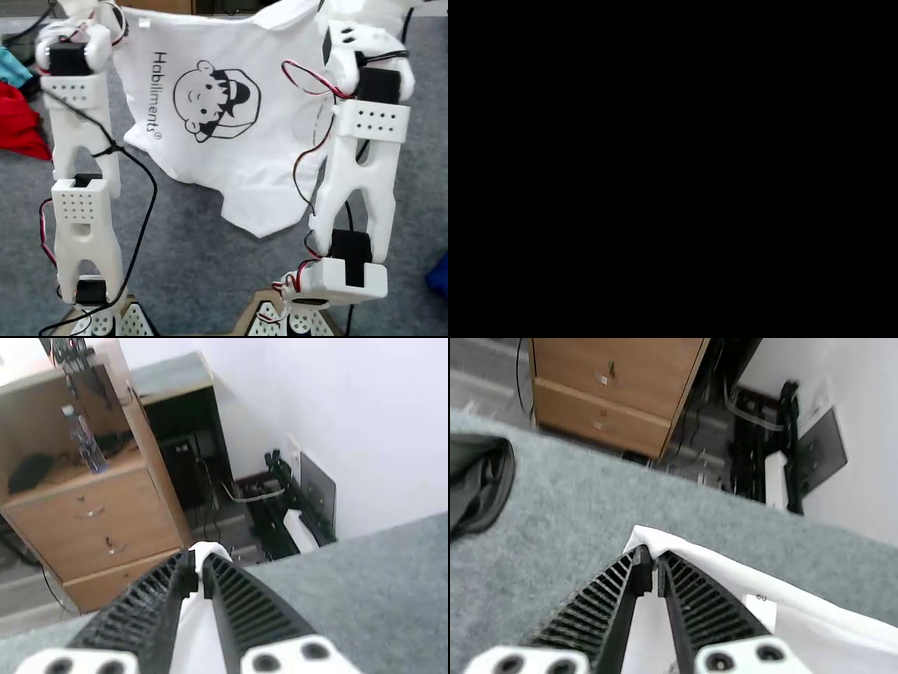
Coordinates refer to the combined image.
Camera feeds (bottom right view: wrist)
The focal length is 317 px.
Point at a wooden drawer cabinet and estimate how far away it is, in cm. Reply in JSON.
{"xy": [612, 388], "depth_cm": 103.7}
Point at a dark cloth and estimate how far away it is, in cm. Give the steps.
Pixel: (477, 485)
Endpoints: (483, 434), (483, 531)
Apparent size = 531 − 434 = 97 px
True size ≈ 9.7 cm
Distance = focal length × true size / apparent size = 317 × 9.7 / 97 = 31.7 cm
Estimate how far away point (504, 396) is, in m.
1.236
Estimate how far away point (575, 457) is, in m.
0.372
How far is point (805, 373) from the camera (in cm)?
145.0
